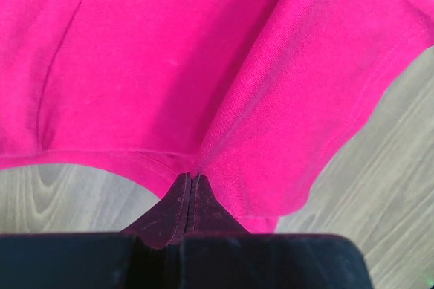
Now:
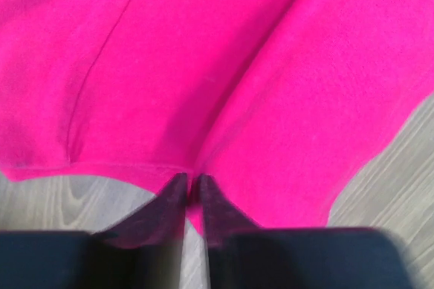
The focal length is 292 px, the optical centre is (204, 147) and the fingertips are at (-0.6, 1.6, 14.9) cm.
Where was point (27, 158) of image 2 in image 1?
out of view
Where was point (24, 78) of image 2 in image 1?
out of view
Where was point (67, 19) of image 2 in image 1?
[26, 8]
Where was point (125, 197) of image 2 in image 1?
[94, 182]
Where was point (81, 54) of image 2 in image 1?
[44, 42]
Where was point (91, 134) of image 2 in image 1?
[61, 121]
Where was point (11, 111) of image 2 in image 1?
out of view
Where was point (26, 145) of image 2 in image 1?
out of view
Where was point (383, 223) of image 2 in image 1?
[352, 199]
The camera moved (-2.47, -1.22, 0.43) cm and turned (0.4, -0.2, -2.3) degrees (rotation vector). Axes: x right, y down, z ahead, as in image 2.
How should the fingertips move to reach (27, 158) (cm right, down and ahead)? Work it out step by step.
Match in image 1: out of view, so can't triangulate
Estimated depth: about 18.8 cm
Right of the camera: about -11.6 cm
Down from the camera: about 0.7 cm
From the fingertips = (right, down, depth) - fingertips = (-11.6, 0.7, 18.8) - (-0.6, 1.6, 14.9) = (-11.0, -0.9, 3.9) cm
Between the fingers? no
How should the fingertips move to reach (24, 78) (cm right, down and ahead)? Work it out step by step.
Match in image 1: out of view, so can't triangulate
Estimated depth: about 17.0 cm
Right of the camera = (x - centre x) * depth / focal length = (24 - 204) * 17.0 / 292 = -10.5 cm
Down from the camera = (y - centre y) * depth / focal length = (78 - 147) * 17.0 / 292 = -4.0 cm
From the fingertips = (right, down, depth) - fingertips = (-10.5, -4.0, 17.0) - (-0.6, 1.6, 14.9) = (-9.9, -5.6, 2.1) cm
Between the fingers? no
